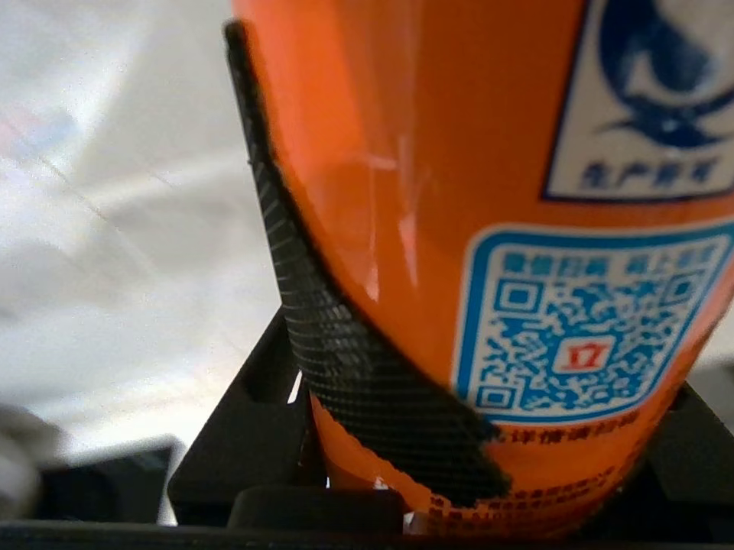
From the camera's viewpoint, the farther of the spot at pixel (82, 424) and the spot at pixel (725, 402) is the spot at pixel (82, 424).
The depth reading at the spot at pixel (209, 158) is 436 mm.
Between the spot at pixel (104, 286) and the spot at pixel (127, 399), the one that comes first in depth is the spot at pixel (104, 286).
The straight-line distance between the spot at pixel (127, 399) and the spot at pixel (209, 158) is 414 mm.
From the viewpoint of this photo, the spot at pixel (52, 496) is 689 mm away.
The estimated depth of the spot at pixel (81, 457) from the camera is 712 mm.
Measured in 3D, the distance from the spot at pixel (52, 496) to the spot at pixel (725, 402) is 860 mm.
